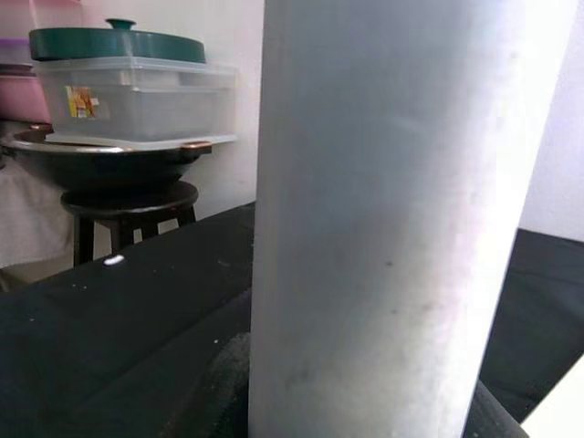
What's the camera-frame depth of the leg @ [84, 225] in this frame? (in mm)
Approximately 753 mm

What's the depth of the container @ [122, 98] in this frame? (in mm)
Approximately 655 mm

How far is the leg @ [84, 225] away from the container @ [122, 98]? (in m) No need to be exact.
Approximately 0.28 m

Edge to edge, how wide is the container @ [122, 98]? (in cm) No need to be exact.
Approximately 14 cm

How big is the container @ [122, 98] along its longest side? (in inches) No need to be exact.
Approximately 15 in

